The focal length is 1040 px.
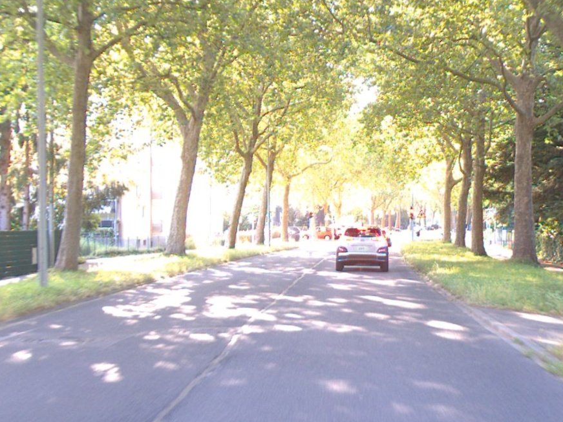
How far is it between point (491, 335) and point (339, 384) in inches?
225

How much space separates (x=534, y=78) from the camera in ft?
138

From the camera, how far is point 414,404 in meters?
9.21

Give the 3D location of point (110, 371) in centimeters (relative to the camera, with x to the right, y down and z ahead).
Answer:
(-189, 170, 1178)

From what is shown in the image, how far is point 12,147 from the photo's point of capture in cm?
4714

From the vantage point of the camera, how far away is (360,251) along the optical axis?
115ft

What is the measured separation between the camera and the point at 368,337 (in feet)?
49.9

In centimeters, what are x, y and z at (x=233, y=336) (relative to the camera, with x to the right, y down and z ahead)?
(-71, 175, 1539)

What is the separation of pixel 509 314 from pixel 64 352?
29.9 feet

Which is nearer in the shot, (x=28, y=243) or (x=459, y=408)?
(x=459, y=408)

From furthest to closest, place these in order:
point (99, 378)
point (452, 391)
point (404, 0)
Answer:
1. point (404, 0)
2. point (99, 378)
3. point (452, 391)

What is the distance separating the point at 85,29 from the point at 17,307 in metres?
11.7

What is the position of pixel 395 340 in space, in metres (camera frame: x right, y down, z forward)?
(1.59, 1.74, 14.58)

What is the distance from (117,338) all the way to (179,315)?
418 cm

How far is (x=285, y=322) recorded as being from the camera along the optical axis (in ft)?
57.9

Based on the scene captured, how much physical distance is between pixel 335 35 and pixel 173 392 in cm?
2944

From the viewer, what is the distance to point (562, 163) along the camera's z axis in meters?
44.7

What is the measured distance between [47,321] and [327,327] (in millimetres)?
4884

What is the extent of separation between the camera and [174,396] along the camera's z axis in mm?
9903

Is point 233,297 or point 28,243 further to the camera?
point 28,243

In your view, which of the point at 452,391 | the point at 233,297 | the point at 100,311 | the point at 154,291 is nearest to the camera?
the point at 452,391

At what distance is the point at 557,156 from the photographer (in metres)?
48.5

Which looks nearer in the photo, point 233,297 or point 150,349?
point 150,349
